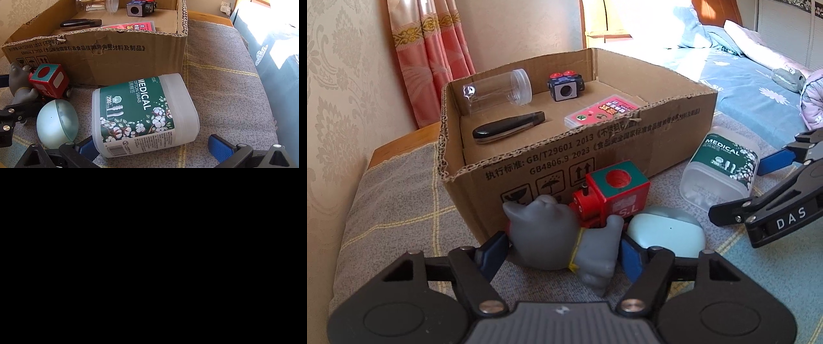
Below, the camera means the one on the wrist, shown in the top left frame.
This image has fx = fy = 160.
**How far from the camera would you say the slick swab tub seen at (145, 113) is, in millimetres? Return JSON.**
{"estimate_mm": 120}

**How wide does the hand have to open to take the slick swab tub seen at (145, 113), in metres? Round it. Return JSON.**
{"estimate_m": 0.08}

